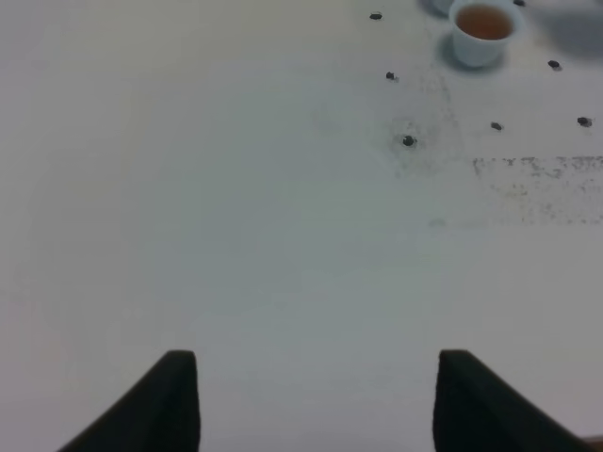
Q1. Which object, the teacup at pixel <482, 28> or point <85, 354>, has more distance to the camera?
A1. the teacup at pixel <482, 28>

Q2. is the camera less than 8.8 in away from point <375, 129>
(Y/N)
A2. N

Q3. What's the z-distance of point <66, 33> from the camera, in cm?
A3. approximately 43.5 cm

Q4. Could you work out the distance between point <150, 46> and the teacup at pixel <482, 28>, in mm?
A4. approximately 246 mm

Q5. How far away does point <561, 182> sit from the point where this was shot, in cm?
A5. approximately 36.5 cm

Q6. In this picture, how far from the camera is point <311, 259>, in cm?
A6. approximately 32.4 cm

